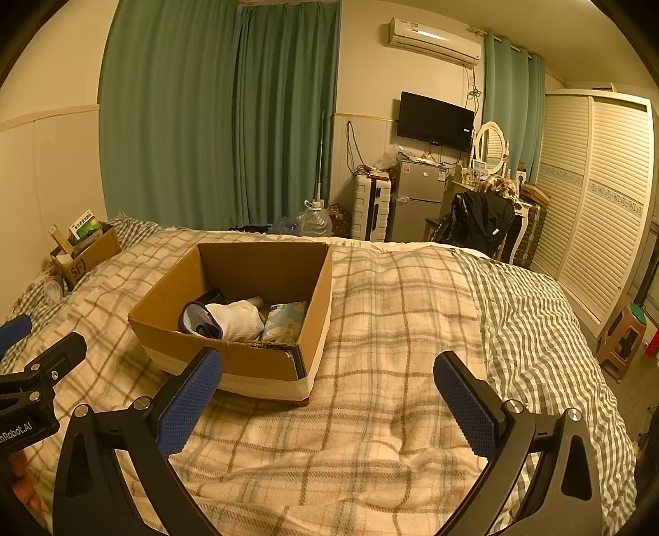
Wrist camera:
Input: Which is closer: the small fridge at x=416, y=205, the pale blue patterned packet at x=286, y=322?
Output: The pale blue patterned packet sits closer.
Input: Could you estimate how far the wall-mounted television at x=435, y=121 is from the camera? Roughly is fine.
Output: Somewhere near 181 centimeters.
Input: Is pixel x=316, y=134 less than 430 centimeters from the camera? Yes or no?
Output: yes
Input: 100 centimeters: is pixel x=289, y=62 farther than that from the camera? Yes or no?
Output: yes
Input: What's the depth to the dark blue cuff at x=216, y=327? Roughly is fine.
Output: The dark blue cuff at x=216, y=327 sits about 23 centimeters away.
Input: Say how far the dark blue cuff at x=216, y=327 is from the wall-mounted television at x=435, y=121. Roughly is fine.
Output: 239 centimeters
